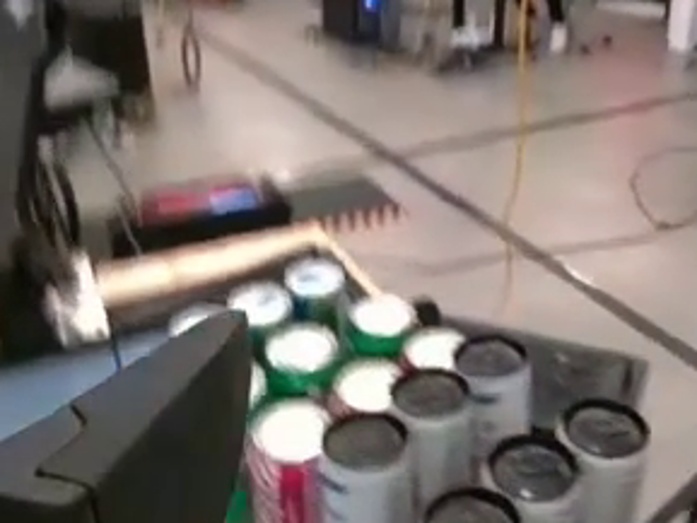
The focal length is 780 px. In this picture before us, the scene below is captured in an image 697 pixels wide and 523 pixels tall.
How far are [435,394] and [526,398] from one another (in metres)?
0.075

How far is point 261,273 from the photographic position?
1070 mm

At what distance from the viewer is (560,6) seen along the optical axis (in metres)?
4.690

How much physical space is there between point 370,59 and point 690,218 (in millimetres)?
2620

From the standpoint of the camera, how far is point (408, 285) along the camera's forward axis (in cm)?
252.1

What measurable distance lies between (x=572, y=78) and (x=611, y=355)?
350.4 cm

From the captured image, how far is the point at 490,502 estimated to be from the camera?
438mm

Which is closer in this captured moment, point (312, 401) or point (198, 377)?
point (198, 377)

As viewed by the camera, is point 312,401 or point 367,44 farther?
point 367,44

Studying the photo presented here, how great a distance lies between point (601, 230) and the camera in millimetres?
2751

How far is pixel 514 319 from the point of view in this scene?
232.4 cm

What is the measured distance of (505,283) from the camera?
249.3 cm

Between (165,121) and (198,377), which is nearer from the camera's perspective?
(198,377)

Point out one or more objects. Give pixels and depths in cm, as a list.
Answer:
- cans [420,430]: 49.7 cm

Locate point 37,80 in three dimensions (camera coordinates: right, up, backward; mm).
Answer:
(-295, 174, -768)

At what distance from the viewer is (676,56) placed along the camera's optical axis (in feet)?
15.798

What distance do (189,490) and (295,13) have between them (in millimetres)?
5799

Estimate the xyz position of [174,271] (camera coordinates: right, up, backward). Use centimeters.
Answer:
(-23.2, -1.2, -109.2)
